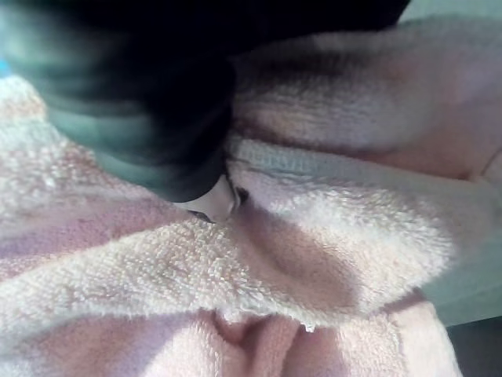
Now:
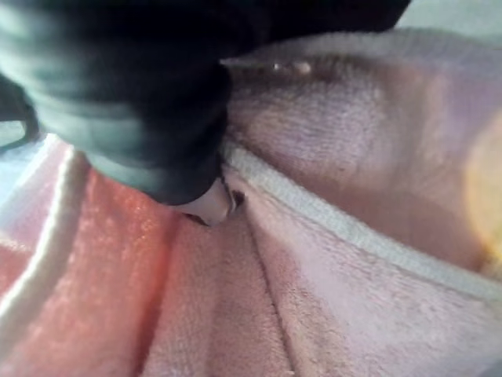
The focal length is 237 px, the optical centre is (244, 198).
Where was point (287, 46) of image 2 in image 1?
on the gripper
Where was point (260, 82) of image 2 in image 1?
moved
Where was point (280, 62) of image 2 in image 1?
moved
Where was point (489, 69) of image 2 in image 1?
out of view
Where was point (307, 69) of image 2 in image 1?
moved
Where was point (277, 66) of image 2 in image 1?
moved
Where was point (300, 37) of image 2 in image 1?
on the gripper
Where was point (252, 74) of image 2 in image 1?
moved
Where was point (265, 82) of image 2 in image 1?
moved
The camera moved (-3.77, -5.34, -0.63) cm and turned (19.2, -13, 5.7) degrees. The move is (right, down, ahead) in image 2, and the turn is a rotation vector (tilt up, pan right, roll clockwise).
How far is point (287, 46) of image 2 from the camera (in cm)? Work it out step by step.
Match in image 1: it moves with the camera, so can't triangulate
Depth ≈ 7.8 cm
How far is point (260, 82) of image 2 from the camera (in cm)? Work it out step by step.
Match in image 1: it moved, so can't triangulate
Depth ≈ 9.0 cm
